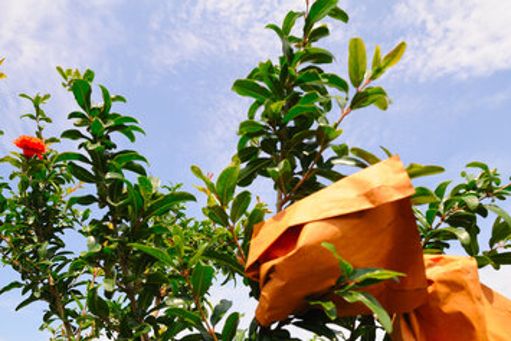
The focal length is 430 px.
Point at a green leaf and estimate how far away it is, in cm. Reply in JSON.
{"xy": [373, 276], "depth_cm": 40.5}
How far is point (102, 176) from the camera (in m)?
0.66
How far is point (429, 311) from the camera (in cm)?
44.5
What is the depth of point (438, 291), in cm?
43.8
